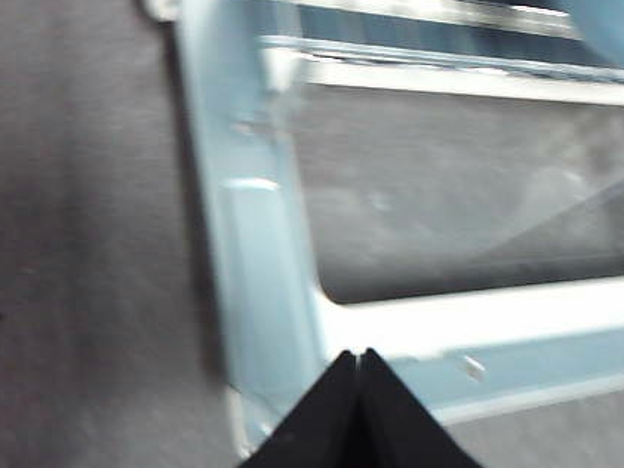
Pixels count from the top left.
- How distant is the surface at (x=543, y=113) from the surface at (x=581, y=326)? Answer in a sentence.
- The distance of the surface at (x=581, y=326) from the surface at (x=543, y=113) is about 14.9 cm.
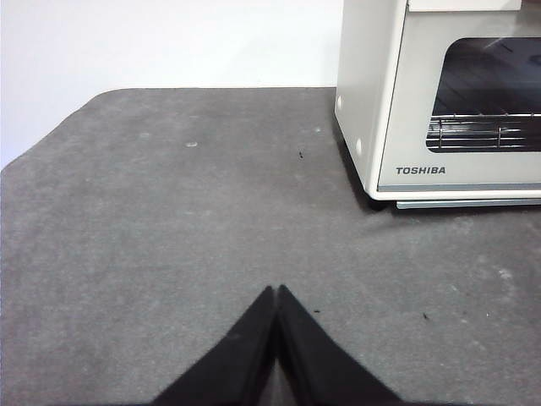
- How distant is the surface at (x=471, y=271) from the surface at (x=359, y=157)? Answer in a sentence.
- The distance of the surface at (x=359, y=157) from the surface at (x=471, y=271) is about 13.5 cm.
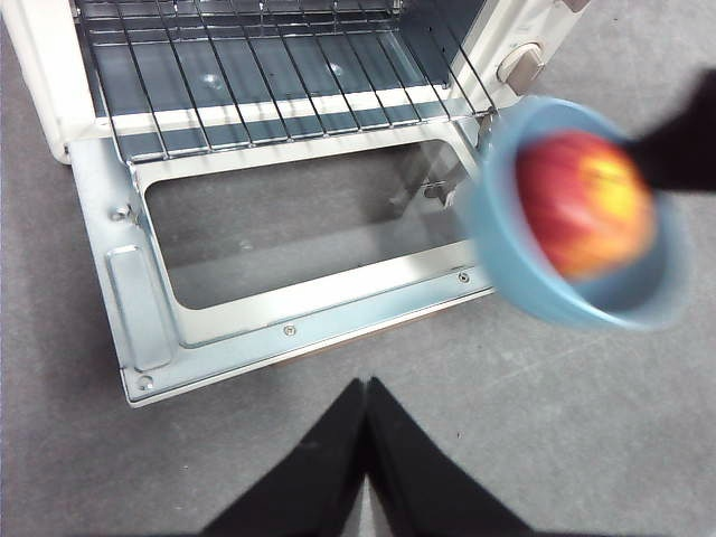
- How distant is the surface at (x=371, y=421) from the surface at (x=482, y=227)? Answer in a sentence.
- The distance of the surface at (x=482, y=227) from the surface at (x=371, y=421) is about 16.2 cm.
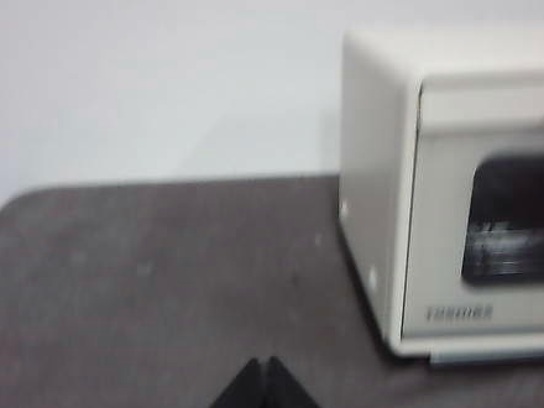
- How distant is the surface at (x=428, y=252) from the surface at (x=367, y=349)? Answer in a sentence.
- The distance of the surface at (x=367, y=349) from the surface at (x=428, y=252) is about 11.1 cm.
